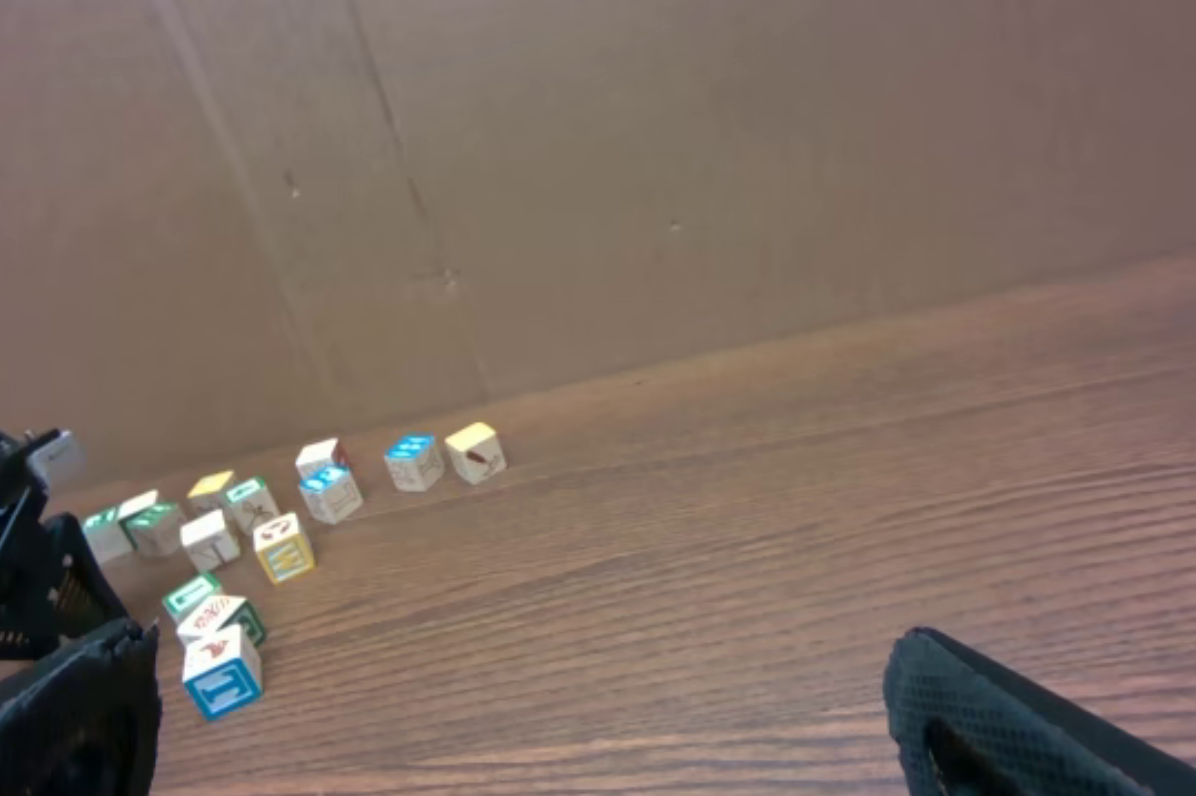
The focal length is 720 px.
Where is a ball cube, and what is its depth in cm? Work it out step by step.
Pixel: (412, 456)
Edge pixels: (404, 436), (426, 490)
Apparent size = √((426 − 404)² + (490 − 436)²) = 58 px
Physical size ≈ 4.4 cm
Depth = focal length × physical size ÷ apparent size = 720 × 4.4 ÷ 58 = 54.6 cm
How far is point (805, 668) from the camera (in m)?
0.305
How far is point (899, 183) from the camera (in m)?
0.544
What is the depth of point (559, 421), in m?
0.579
